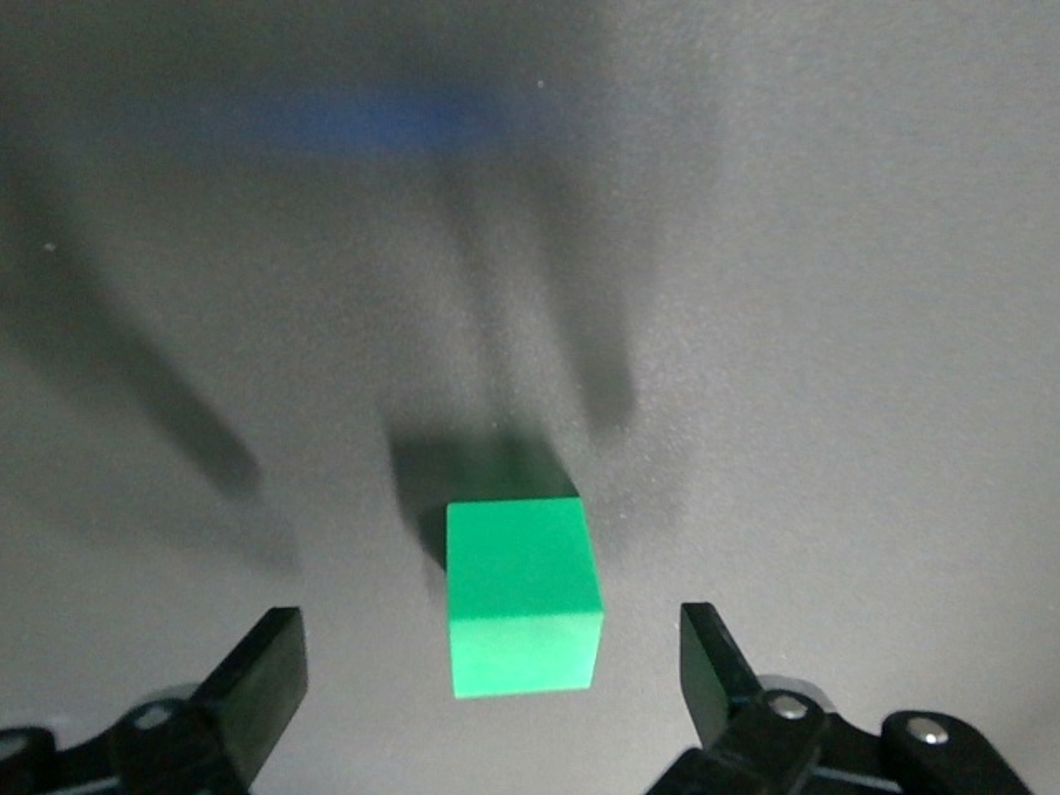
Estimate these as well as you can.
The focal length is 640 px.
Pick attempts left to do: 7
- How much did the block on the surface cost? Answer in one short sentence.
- I can't tell its price from the photo.
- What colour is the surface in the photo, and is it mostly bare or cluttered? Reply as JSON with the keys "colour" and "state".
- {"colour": "grey", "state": "mostly bare"}
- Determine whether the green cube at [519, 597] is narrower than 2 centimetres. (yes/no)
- No
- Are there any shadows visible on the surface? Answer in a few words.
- Yes, several dark shadows.
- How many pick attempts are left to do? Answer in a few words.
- 7 pick attempts
